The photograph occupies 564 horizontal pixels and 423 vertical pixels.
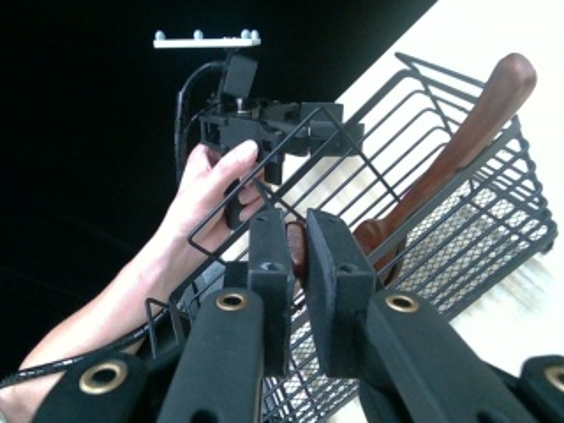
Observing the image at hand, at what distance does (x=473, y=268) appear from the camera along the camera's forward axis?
0.880ft

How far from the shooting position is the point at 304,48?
99.5cm

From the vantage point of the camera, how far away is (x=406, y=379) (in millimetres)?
56

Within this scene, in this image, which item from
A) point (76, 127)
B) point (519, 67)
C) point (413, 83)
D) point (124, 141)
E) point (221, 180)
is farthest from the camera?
point (124, 141)

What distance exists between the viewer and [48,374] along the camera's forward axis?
0.346 m

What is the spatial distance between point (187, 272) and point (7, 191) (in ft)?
3.100

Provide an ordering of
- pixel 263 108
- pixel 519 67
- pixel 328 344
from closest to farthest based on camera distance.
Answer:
1. pixel 328 344
2. pixel 519 67
3. pixel 263 108

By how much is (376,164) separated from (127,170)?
2.971 feet

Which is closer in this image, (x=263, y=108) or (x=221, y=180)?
(x=221, y=180)

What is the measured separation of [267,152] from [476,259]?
0.158 metres

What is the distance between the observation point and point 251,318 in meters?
0.067

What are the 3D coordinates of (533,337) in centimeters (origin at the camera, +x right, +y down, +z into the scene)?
(14.5, 7.3, 23.2)

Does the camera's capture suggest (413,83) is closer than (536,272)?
No

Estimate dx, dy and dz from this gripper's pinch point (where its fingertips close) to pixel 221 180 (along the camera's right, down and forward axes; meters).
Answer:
(-0.048, -0.032, 0.180)

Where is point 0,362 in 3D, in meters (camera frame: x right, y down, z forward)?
(-0.794, 0.426, 1.015)

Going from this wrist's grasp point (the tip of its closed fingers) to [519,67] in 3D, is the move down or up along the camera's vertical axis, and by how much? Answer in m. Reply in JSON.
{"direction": "up", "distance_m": 0.053}

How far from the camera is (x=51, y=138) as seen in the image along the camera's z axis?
0.940m

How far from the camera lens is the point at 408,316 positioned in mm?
68

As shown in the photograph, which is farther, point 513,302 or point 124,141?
point 124,141

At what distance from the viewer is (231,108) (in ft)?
1.013

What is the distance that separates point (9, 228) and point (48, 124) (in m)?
0.335

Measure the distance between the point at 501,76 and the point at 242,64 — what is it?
204 millimetres

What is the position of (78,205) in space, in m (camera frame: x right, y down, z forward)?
(-0.617, -0.019, 1.113)

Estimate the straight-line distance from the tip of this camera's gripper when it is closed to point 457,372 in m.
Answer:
0.064

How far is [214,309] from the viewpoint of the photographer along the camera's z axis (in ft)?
0.228

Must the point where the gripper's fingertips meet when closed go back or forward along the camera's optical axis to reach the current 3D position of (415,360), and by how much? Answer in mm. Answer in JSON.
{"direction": "back", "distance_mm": 56}

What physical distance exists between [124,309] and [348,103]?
31.8cm
